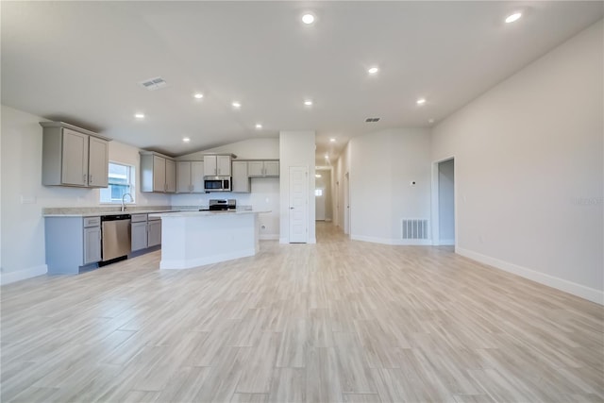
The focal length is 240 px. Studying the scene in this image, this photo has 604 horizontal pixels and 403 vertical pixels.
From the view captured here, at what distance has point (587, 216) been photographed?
8.84ft

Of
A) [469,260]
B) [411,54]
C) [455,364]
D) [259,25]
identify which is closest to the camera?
[455,364]

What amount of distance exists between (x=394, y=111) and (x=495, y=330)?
4.34 m

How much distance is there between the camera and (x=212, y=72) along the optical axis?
140 inches

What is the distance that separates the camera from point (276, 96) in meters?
4.38

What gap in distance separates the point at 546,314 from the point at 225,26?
4418 millimetres

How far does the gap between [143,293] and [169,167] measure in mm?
4748

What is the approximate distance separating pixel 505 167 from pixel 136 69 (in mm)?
5698

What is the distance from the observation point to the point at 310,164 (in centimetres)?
646

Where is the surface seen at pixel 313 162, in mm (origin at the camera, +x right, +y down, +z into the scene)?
(318, -1043, 6488)

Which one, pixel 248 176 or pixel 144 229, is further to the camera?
pixel 248 176

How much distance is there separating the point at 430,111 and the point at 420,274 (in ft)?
11.4

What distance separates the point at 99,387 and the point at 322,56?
378 cm

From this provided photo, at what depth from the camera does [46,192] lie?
12.9 ft

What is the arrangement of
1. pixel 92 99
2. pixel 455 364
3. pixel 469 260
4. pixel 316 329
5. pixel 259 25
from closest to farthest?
1. pixel 455 364
2. pixel 316 329
3. pixel 259 25
4. pixel 92 99
5. pixel 469 260

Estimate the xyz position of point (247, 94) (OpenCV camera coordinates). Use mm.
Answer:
(-971, -1908, 4305)

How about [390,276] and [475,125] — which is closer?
[390,276]

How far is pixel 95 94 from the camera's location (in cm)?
369

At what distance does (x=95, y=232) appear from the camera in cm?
412

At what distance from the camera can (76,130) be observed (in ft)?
13.4

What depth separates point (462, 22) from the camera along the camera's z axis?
258 centimetres

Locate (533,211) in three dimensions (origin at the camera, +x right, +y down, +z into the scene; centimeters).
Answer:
(320, 14, 333)
